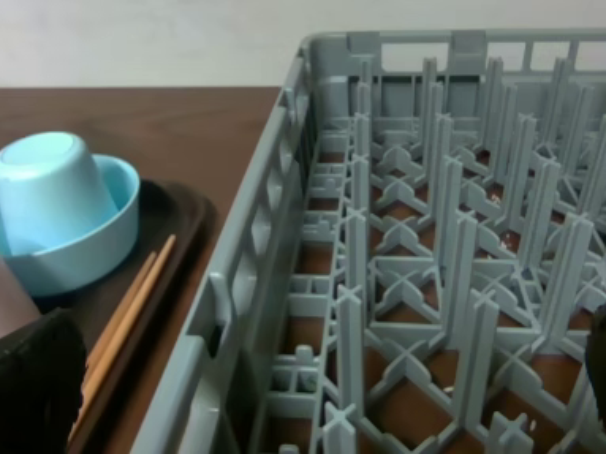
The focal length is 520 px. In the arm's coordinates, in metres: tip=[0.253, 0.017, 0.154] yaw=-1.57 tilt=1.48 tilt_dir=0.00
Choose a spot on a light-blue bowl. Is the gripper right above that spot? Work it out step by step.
Light-blue bowl: pixel (84, 241)
Spot straight below the gripper: below the image
Offset right in the image ≈ -0.158 m
Offset up in the image ≈ 0.189 m
Image right, in the arm's axes = (cos(yaw), sin(yaw)) = (cos(-1.57), sin(-1.57)) = (0.001, -1.000)
Image up, in the arm's axes = (-sin(yaw), cos(yaw)) = (1.000, 0.001)
Move = offset right × image right + offset up × image up = -0.158 × (0.001, -1.000) + 0.189 × (1.000, 0.001) = (0.189, 0.158) m
New position = tip + move = (0.253, 0.017) + (0.189, 0.158) = (0.442, 0.175) m
Distance to move = √(0.189² + 0.158²) = 0.246 m
Lined up (within 0.02 m)? 0.246 ≥ 0.02, so no
